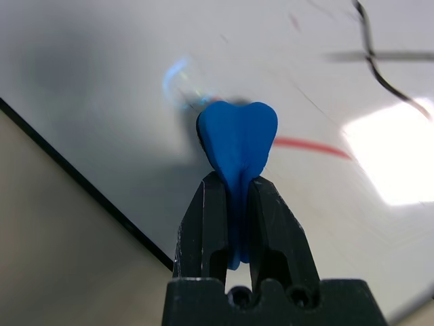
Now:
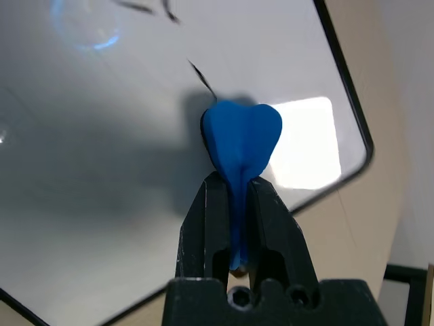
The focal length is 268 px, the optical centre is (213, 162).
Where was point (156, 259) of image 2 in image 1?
[384, 279]
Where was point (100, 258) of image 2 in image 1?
hidden
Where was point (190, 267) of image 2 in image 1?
on the gripper
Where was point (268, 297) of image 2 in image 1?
on the gripper
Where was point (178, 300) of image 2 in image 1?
on the gripper
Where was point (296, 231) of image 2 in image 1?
on the gripper
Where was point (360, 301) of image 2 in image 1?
on the gripper
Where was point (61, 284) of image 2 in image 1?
hidden
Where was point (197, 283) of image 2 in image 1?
on the gripper
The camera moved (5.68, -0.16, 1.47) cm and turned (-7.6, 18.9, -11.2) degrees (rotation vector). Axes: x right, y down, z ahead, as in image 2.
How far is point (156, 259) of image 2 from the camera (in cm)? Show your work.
Same point in image 1: (384, 279)
Lens distortion: small
With the camera's turn undone = (384, 279) rotated by (7.6, -18.9, 11.2) degrees = (256, 245)
Disparity in x = 256 - 156 = 100 px
Pixels from centre = 256 - 213 = 43 px
Depth = (focal length × move right - pixels from centre × move ahead) / disparity = (268 × 5.68 - 43 × 1.47) / 100 = (1522.24 - 63.21) / 100 = 1459.03 / 100 = 14.6 cm
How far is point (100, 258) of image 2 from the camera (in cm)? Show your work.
Same point in image 1: hidden, so can't triangulate
Estimated depth ≈ 13.5 cm
